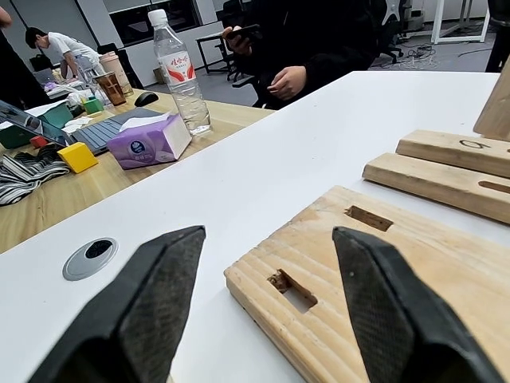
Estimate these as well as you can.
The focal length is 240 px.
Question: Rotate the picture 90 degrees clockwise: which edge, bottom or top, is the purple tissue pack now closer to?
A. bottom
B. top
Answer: B. top

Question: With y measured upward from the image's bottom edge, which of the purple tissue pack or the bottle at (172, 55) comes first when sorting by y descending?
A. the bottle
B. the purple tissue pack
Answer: A. the bottle

